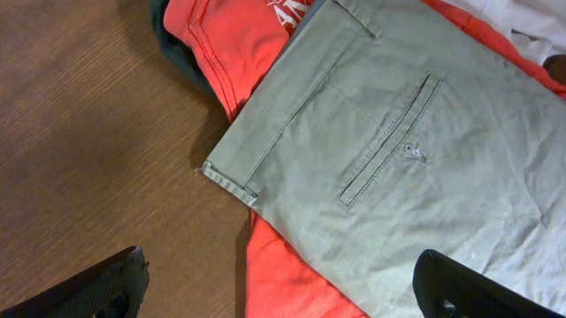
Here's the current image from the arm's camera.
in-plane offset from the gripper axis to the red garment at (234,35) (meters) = left by 0.035, up by 0.066
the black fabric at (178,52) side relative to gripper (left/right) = left
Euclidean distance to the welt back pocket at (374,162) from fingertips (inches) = 6.5
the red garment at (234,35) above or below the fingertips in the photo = above
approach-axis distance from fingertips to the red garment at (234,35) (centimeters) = 16.0
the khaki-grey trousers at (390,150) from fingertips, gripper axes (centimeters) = right by 9.0, down by 2.2, forward by 14.8
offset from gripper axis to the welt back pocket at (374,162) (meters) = right by 0.077, down by 0.031
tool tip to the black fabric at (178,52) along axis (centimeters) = 15.4
